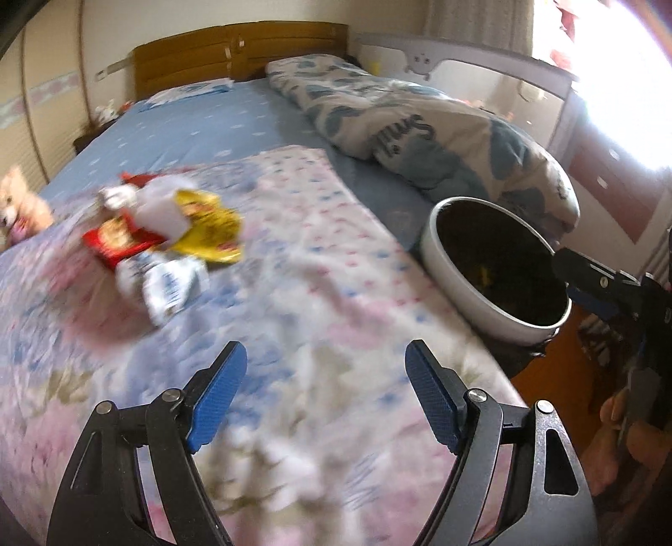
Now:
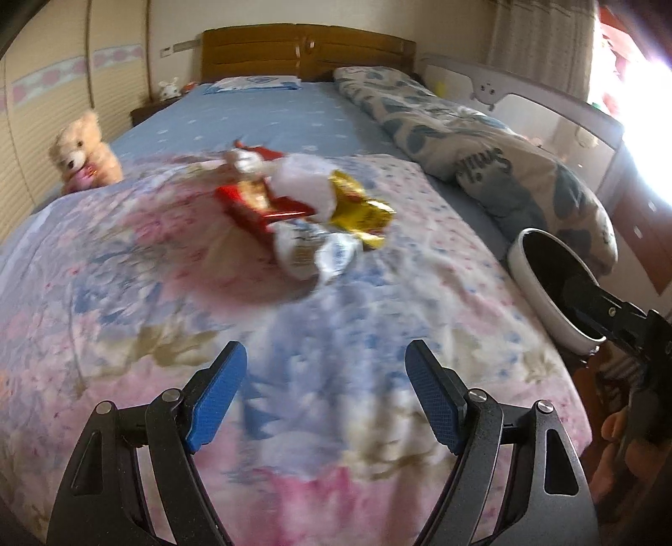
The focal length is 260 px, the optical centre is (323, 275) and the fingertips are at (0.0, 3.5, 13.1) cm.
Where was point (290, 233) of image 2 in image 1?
[128, 272]
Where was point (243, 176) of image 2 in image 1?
[115, 213]
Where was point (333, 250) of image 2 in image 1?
[162, 281]
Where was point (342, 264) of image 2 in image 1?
[178, 293]
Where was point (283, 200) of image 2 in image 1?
[139, 233]
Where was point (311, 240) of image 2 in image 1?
[143, 275]
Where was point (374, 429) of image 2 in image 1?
[211, 466]
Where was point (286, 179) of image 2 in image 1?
[145, 208]
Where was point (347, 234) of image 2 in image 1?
[183, 259]
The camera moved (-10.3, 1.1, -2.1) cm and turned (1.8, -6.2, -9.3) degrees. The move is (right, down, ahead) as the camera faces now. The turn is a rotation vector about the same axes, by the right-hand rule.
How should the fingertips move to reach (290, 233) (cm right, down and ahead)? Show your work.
Same point in image 1: (128, 272)
Lens distortion: too large to triangulate
Depth ≈ 19.2 cm
Right of the camera = (x − centre x) × depth ÷ focal length = (290 − 323) × 19.2 ÷ 260 = -2.4 cm
Down from the camera = (y − centre y) × depth ÷ focal length = (233 − 275) × 19.2 ÷ 260 = -3.1 cm
Offset = (right, down, depth) − fingertips = (-2.4, -3.1, 19.2) − (0.0, 3.5, 13.1) = (-2.4, -6.6, 6.1) cm
Is that point where the fingertips would close? no
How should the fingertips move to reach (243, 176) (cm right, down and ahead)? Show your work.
Same point in image 1: (115, 213)
Lens distortion: too large to triangulate
Depth ≈ 25.8 cm
Right of the camera ≈ -8.7 cm
Down from the camera ≈ -10.7 cm
Offset = (right, down, depth) − fingertips = (-8.7, -10.7, 25.8) − (0.0, 3.5, 13.1) = (-8.7, -14.2, 12.7) cm
Is that point where the fingertips would close? no
